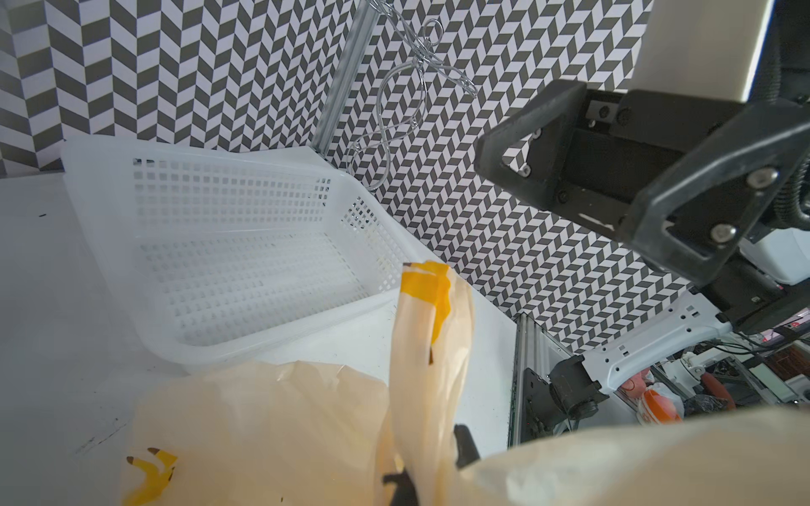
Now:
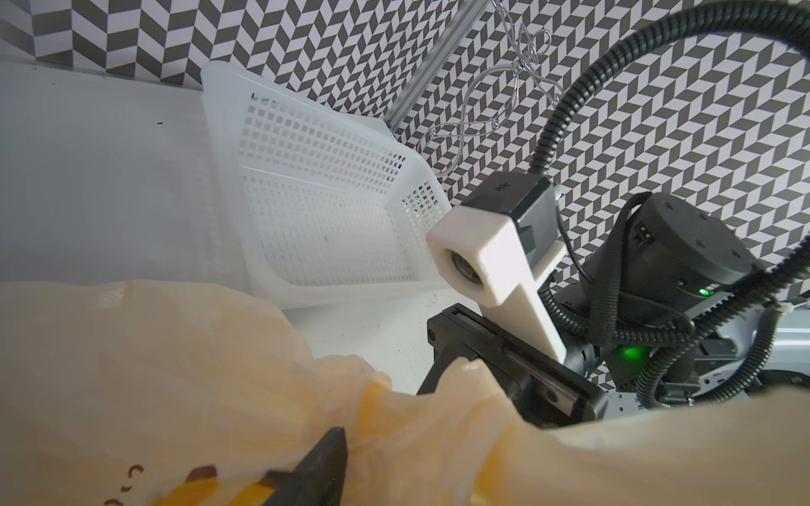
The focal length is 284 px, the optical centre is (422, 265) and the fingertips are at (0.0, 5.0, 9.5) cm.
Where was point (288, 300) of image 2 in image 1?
[214, 361]
